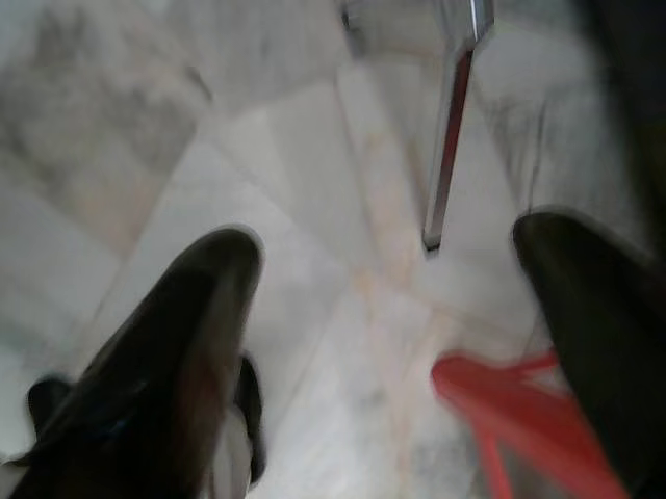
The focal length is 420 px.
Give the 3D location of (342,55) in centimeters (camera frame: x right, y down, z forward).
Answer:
(1.3, -31.1, 68.7)

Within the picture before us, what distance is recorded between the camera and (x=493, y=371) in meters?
0.57

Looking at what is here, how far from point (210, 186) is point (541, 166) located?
564 mm

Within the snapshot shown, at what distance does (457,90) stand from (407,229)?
296 mm

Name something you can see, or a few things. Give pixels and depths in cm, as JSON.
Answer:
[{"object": "rack leg", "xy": [446, 157], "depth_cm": 50.5}]

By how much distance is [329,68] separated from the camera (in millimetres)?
685

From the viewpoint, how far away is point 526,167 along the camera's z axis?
71.6 cm

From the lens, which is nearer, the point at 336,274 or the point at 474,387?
the point at 474,387

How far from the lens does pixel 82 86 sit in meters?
0.65

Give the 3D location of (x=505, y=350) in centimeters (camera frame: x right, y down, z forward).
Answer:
(28.4, 18.0, 69.1)

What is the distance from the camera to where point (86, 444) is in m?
0.07

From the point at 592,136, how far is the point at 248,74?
62.8 cm

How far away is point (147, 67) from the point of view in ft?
2.17

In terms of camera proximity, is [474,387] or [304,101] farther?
[304,101]

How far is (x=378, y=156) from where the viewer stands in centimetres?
68.3

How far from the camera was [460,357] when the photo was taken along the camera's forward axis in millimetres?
660

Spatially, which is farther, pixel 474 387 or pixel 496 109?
pixel 496 109

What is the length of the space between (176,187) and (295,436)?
43.4 centimetres
